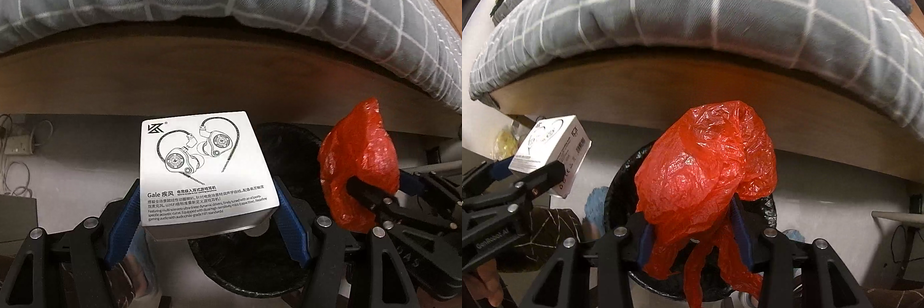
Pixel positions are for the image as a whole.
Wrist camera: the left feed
Edge to edge, the white earphone box at (205, 170) spans 68 mm.
As for the black-lined trash bin at (242, 270) and the white earphone box at (205, 170), the farther away is the black-lined trash bin.
